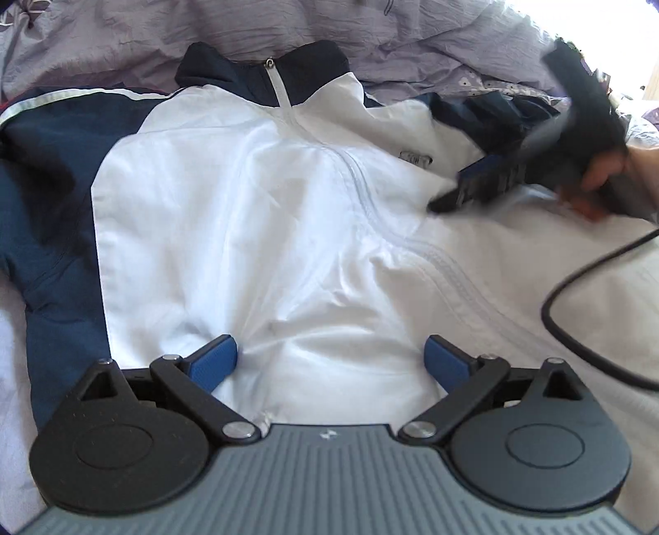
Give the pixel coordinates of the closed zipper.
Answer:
[370, 214]

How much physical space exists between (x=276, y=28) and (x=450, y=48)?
0.265 m

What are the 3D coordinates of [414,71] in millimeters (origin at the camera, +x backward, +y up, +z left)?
(-372, 297, -120)

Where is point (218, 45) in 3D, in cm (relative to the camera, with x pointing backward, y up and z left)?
(-28.3, 28.1, 14.0)

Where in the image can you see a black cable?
[547,310]

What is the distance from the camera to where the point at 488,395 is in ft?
0.243

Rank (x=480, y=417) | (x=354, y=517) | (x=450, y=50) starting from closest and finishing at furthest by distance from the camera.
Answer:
1. (x=354, y=517)
2. (x=480, y=417)
3. (x=450, y=50)

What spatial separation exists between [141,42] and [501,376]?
44.6cm

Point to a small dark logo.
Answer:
(416,158)

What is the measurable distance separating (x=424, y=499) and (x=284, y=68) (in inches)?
15.98

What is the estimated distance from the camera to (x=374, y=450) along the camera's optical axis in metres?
0.054

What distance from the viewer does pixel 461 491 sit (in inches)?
1.67

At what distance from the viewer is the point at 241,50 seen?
0.295 metres

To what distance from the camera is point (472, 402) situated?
0.227 feet

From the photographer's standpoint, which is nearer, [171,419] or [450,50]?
[171,419]

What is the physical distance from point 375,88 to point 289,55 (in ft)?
0.414

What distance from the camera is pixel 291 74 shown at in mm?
316

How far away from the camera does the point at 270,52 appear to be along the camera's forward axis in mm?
306

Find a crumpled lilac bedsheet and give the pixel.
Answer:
(123, 37)

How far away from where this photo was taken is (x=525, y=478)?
41 mm

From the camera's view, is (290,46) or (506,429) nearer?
(506,429)

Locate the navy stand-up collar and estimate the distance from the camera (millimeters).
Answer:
[260, 70], 310 millimeters
